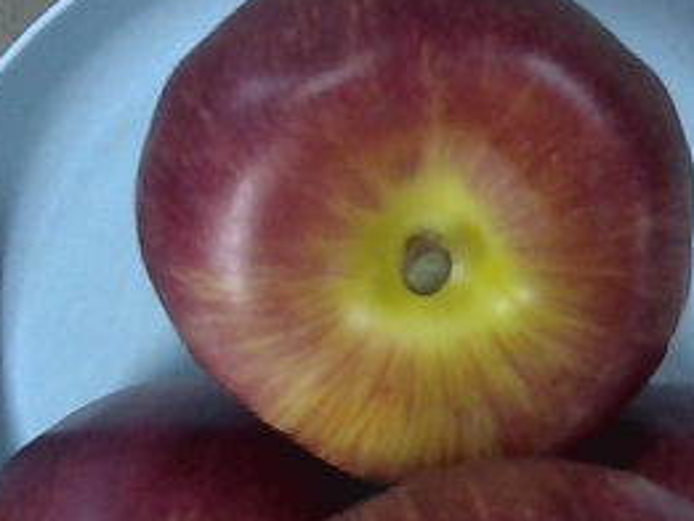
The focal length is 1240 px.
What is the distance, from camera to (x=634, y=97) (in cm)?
15.6

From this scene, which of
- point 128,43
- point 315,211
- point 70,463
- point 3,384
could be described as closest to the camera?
point 315,211

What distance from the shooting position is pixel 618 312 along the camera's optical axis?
0.513ft

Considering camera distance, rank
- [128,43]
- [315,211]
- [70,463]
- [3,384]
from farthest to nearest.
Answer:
[3,384] → [128,43] → [70,463] → [315,211]

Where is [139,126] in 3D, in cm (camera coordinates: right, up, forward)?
(-3.7, 2.4, 22.2)

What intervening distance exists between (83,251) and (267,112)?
86mm

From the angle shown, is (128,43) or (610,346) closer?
(610,346)

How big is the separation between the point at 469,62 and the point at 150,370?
10.8 cm

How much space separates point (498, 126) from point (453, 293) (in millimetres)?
22

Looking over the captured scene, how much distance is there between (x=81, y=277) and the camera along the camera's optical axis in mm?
230

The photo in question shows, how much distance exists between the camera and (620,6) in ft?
0.673

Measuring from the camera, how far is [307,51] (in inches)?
6.04

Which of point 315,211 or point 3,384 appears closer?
point 315,211

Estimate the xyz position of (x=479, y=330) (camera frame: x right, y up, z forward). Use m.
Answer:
(0.017, -0.009, 0.156)

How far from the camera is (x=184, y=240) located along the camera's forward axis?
16.0 centimetres

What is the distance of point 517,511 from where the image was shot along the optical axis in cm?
12.4

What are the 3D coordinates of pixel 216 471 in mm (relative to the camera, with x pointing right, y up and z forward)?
(-19, -32, 188)

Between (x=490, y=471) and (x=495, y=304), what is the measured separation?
0.086 ft

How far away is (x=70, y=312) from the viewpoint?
231mm

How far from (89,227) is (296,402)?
3.19 inches

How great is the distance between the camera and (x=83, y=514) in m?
0.182

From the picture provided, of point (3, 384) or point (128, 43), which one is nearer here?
point (128, 43)

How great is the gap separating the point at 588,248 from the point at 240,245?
0.044 m
